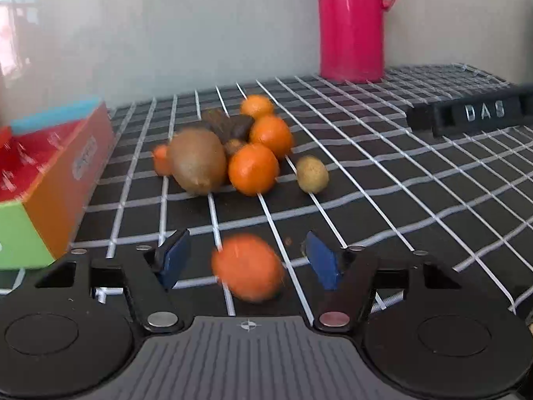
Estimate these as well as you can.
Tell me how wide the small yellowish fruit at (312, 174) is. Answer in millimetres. Maybe 26 millimetres.
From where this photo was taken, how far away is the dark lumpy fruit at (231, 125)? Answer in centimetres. The camera is 30.0 centimetres from the dark lumpy fruit at (231, 125).
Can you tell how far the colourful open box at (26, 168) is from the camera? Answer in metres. The colourful open box at (26, 168) sits about 0.317 metres away.
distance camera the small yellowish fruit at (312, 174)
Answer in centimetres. Somewhere near 22.1 centimetres.
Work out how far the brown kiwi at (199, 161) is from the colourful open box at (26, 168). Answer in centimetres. Best guess: 28.5 centimetres.
